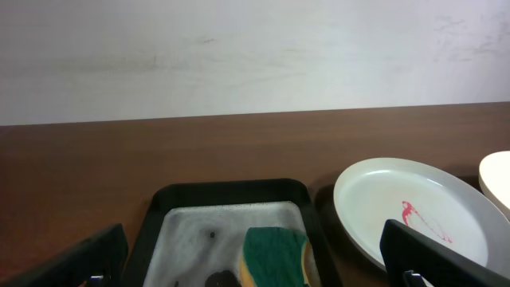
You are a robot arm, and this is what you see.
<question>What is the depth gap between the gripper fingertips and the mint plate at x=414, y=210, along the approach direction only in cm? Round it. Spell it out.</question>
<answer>nineteen centimetres</answer>
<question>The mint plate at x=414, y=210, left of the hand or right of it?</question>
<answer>right</answer>
